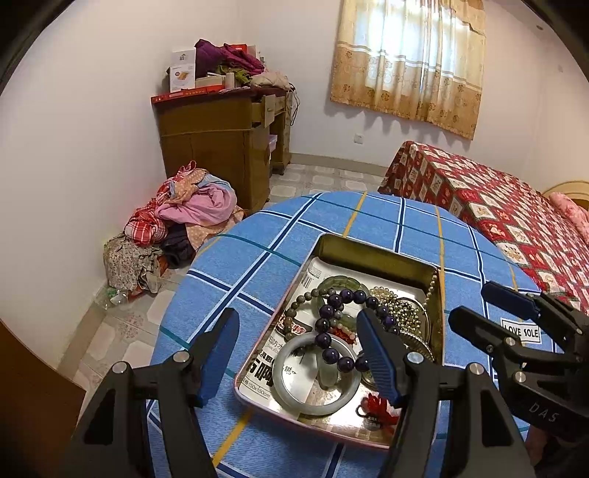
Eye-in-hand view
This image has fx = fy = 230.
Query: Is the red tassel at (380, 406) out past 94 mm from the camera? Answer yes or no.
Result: yes
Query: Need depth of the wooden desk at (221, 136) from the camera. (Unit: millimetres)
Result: 1003
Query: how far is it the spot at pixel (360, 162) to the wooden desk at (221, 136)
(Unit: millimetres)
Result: 1564
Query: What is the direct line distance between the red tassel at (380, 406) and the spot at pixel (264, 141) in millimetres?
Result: 1334
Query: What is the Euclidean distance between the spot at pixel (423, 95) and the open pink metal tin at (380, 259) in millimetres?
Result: 2162
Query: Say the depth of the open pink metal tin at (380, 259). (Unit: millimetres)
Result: 255
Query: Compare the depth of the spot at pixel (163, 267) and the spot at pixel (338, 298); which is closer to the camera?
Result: spot at pixel (338, 298)
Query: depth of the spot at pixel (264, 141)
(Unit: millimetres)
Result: 1197
